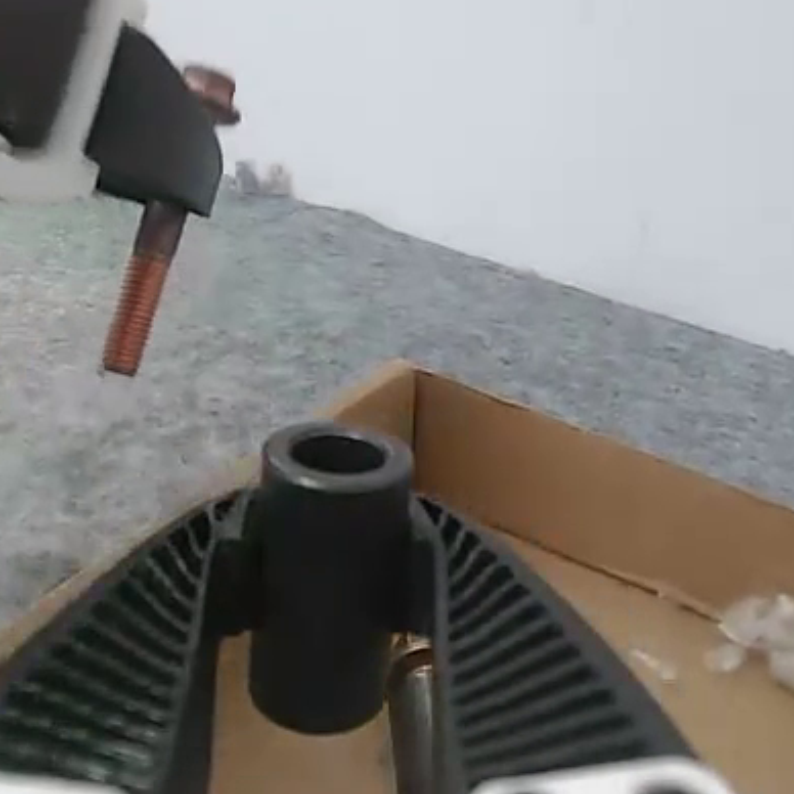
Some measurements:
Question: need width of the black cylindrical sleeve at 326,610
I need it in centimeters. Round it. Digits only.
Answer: 2

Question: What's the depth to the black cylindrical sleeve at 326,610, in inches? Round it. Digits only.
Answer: 4

